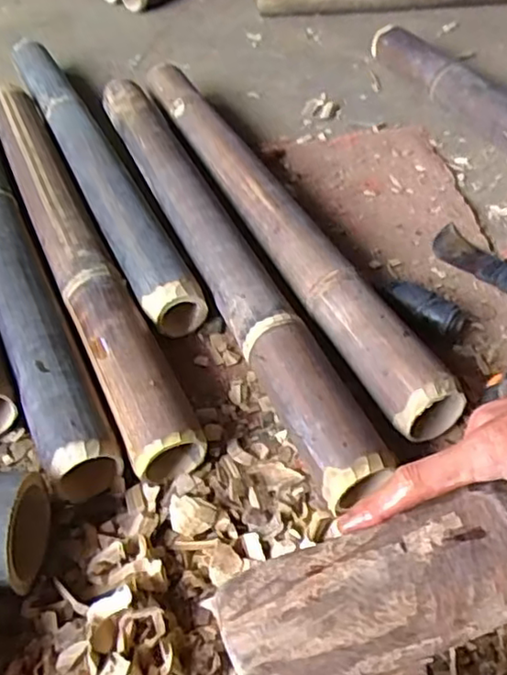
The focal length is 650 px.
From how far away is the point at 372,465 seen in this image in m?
0.457

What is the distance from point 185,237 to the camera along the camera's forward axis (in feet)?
2.130

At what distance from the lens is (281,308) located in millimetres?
553

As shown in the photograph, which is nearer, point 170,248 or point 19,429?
point 19,429

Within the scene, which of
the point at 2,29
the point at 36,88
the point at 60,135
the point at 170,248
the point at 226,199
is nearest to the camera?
the point at 170,248

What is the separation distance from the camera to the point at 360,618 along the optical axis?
27.9 centimetres

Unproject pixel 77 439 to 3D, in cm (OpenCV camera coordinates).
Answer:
(-13.1, 7.6, 48.1)

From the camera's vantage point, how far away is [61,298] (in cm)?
60.9

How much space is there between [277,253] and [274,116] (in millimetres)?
356

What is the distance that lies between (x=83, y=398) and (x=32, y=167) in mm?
351

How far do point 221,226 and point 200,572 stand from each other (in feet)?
1.069

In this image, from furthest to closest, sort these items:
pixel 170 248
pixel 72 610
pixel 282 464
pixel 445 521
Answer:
pixel 170 248, pixel 282 464, pixel 72 610, pixel 445 521

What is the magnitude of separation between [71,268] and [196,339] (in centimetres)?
13.8

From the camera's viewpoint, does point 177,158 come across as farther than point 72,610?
Yes

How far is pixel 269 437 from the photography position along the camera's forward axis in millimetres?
536

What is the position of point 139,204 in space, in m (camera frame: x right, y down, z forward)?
(-0.119, -0.139, 0.676)

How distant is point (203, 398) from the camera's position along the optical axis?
0.573 m

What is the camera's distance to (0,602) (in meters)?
0.449

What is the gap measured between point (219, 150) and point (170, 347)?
26.0 cm

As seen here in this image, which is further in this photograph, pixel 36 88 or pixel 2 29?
pixel 2 29

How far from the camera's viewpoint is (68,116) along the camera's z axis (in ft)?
2.713

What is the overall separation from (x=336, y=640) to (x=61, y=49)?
1.150 metres

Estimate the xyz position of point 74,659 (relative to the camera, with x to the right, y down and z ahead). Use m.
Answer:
(-0.114, 0.205, 0.409)
